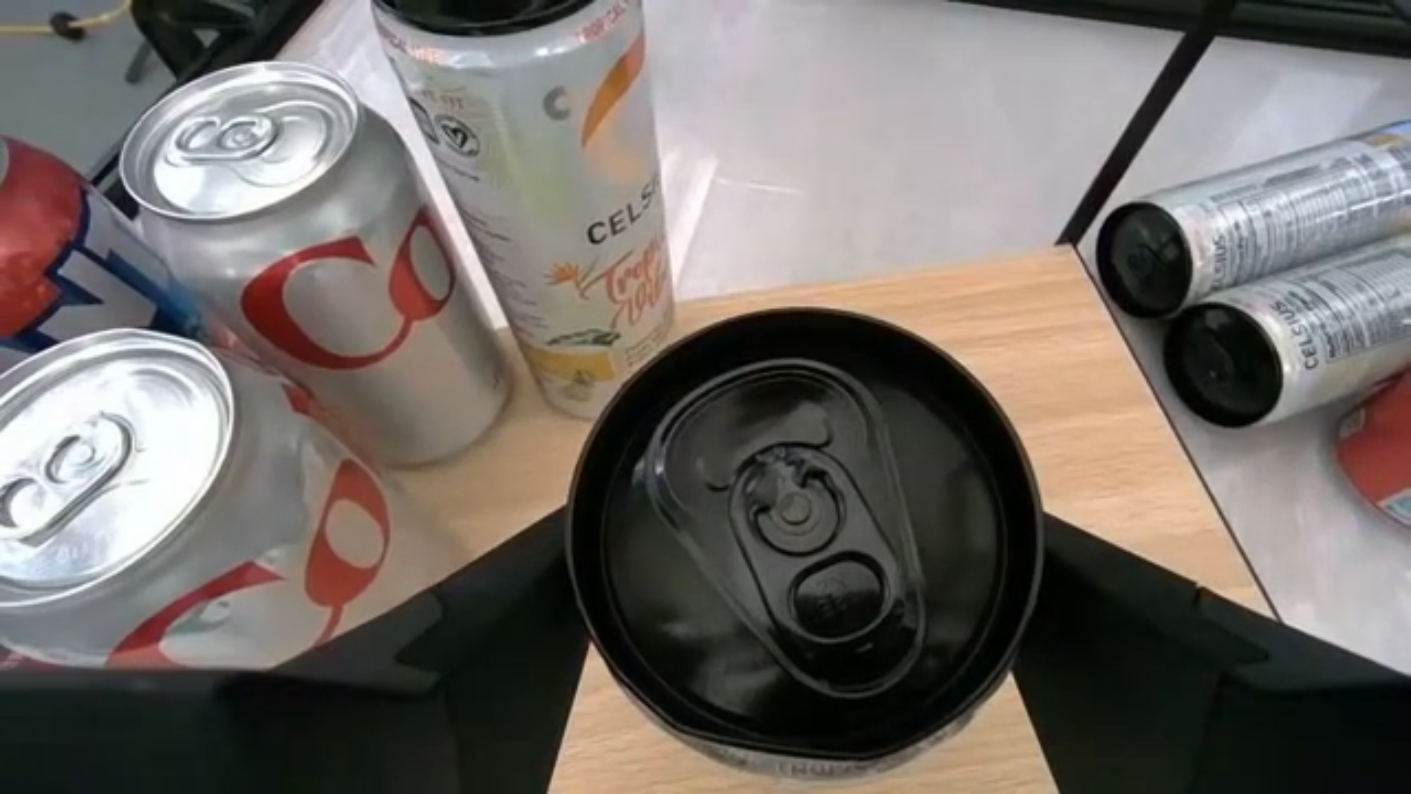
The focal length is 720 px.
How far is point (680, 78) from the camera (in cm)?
42.8
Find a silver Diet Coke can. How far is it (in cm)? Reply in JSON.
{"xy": [212, 539], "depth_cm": 12.6}
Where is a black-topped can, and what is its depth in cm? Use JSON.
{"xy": [805, 543], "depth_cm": 8.5}
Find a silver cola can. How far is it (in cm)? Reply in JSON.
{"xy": [292, 221], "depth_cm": 16.2}
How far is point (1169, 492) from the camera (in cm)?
24.5
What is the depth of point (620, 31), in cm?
14.7
